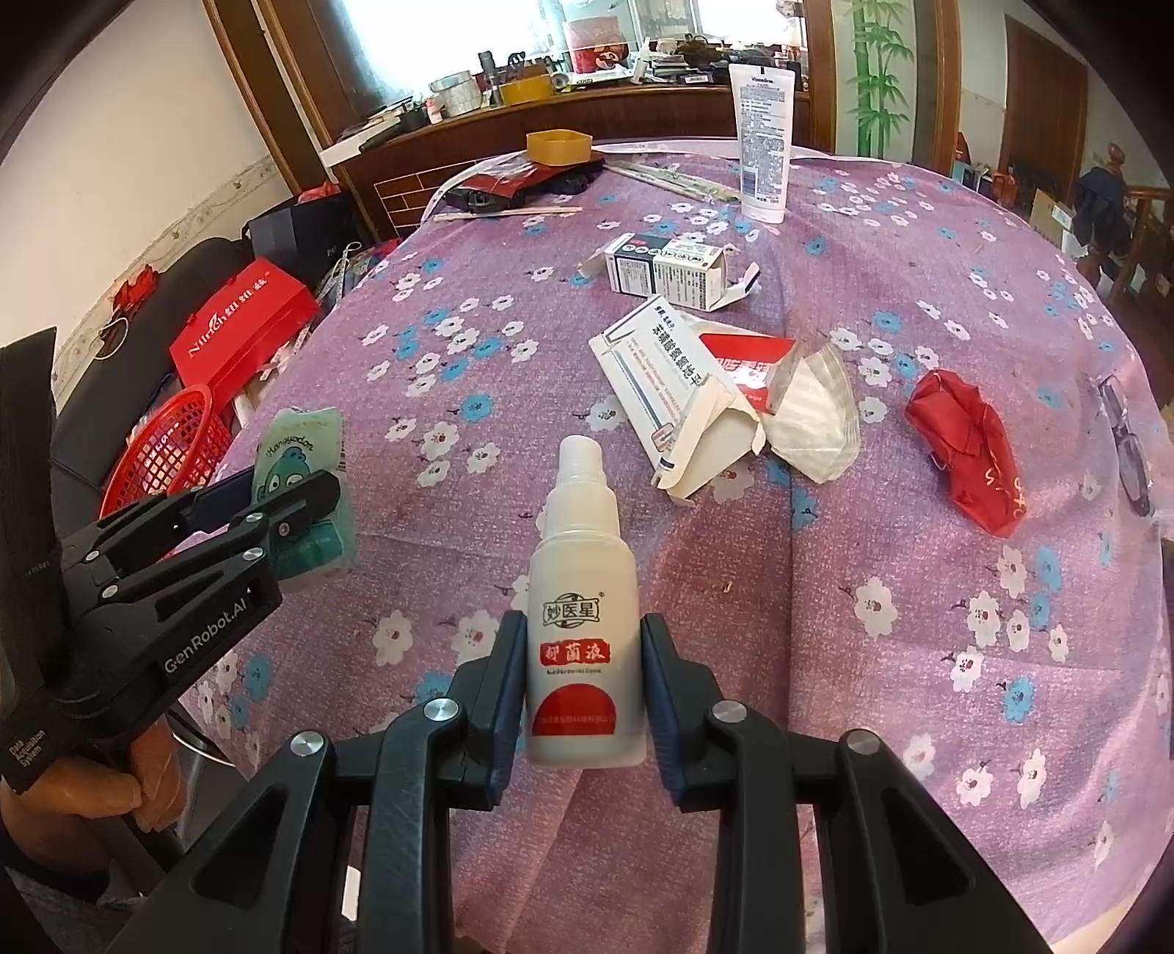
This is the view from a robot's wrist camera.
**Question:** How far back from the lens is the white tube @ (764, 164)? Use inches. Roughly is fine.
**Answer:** 11 in

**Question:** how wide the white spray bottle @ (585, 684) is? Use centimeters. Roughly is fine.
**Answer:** 3 cm

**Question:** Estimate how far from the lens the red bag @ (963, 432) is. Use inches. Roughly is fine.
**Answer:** 6 in

